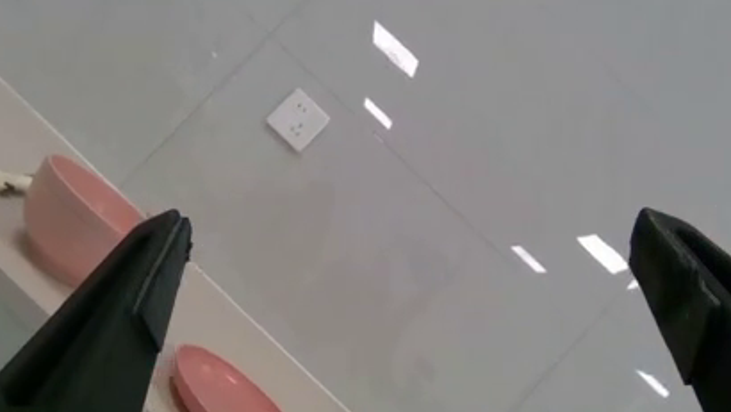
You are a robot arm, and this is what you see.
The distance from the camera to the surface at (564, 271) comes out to 106.9 centimetres.
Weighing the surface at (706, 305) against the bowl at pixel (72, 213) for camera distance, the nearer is the surface at (706, 305).
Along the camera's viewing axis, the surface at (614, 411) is 104.0 centimetres out.
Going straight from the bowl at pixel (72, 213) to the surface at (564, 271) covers 85.2 centimetres.
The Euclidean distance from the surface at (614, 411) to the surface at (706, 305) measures 109.1 centimetres.
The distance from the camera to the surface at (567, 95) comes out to 110.6 centimetres.
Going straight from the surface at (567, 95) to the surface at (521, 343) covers 47.3 centimetres.
